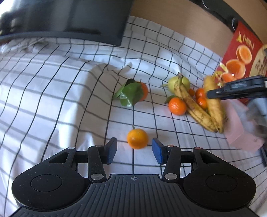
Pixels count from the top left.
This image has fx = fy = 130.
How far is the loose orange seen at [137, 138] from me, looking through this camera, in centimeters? 18.5 cm
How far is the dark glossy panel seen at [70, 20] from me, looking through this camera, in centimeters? 21.0 cm
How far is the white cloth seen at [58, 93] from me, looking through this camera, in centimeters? 18.5 cm
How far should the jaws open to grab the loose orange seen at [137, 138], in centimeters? 3.5 cm
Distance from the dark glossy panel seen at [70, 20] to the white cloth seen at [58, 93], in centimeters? 18.8 cm
